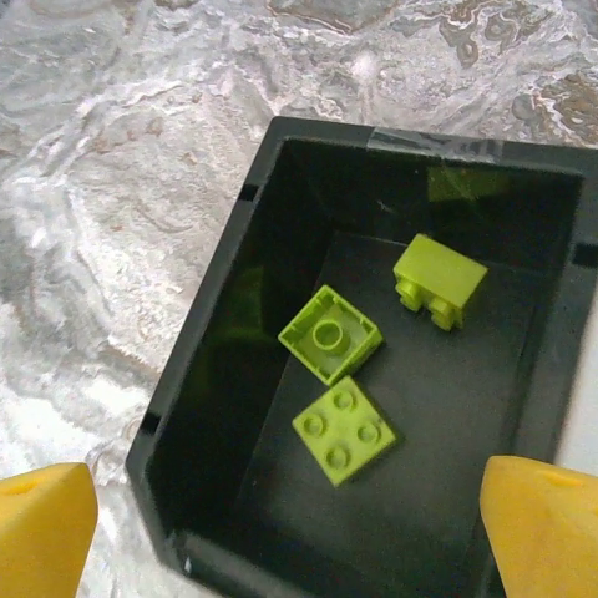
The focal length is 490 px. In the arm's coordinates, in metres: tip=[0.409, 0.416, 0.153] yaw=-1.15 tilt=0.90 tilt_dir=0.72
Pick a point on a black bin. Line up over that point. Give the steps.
Black bin: pixel (431, 147)
Where the gripper would land: (395, 495)
Offset right in the image ≈ 0.036 m
Offset up in the image ≈ 0.104 m
Image right, in the arm's axes = (cos(yaw), sin(yaw)) = (cos(-1.15), sin(-1.15)) = (0.408, -0.913)
Image up, in the arm's axes = (-sin(yaw), cos(yaw)) = (0.913, 0.408)
Move = offset right · image right + offset up · image up = 0.036 · (0.408, -0.913) + 0.104 · (0.913, 0.408) = (0.110, 0.010) m
Goal = tip + move = (0.409, 0.416) + (0.110, 0.010) = (0.519, 0.426) m
Length of the move = √(0.110² + 0.010²) = 0.110 m
Lined up before the move (within 0.02 m)? 0.110 ≥ 0.02, so no
